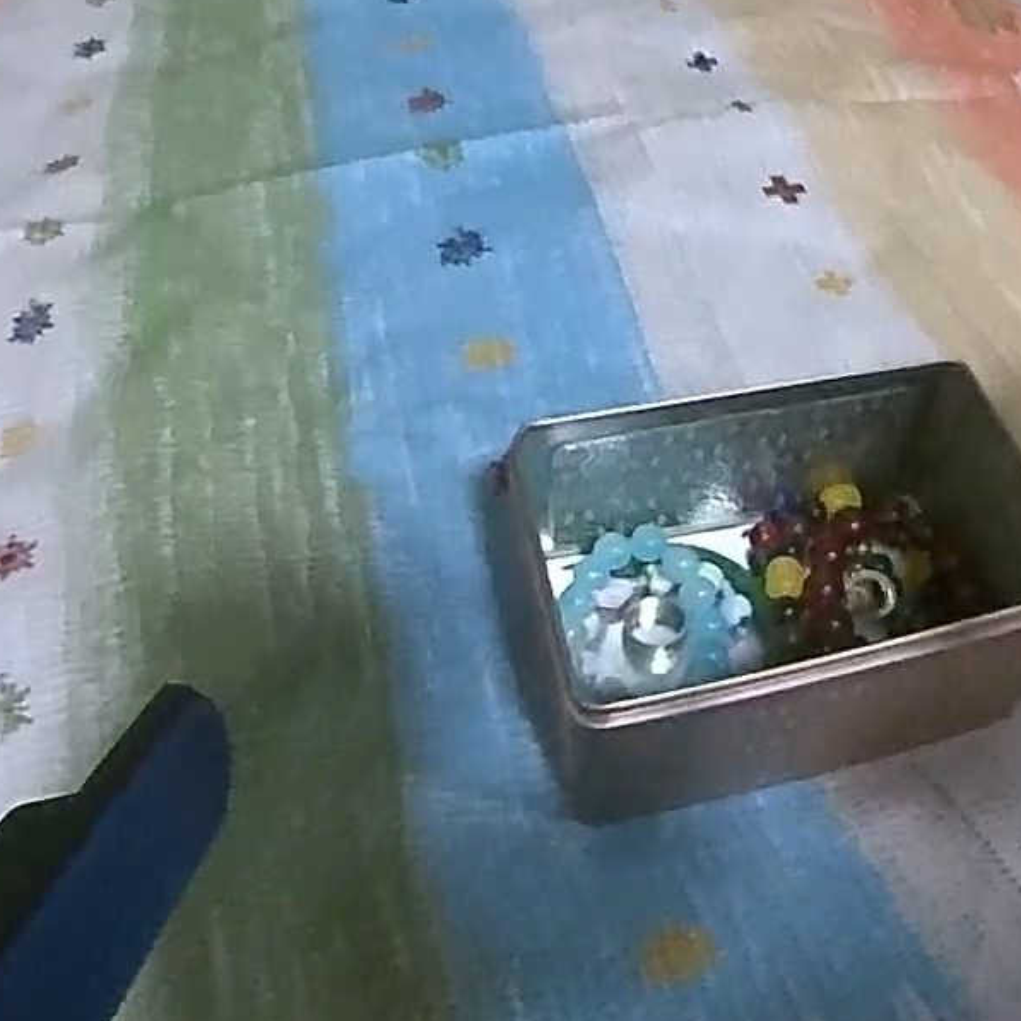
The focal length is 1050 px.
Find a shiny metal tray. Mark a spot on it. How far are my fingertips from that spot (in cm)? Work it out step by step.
Where the fingertips would meet: pixel (649, 680), depth ≈ 13.1 cm
Shiny metal tray: pixel (695, 462), depth ≈ 32.0 cm
Ahead = object depth - fingertip depth = 32.0 - 13.1 = 18.9 cm
Right of the fingertips ≈ 1.3 cm
Down from the fingertips ≈ -1.8 cm
Distance = sqrt(ahead^2 + right^2 + down^2) = sqrt(18.9^2 + 1.3^2 + (-1.8)^2) = 19.0 cm
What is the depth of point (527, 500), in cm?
28.1
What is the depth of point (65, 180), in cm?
44.0
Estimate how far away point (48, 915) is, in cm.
6.9
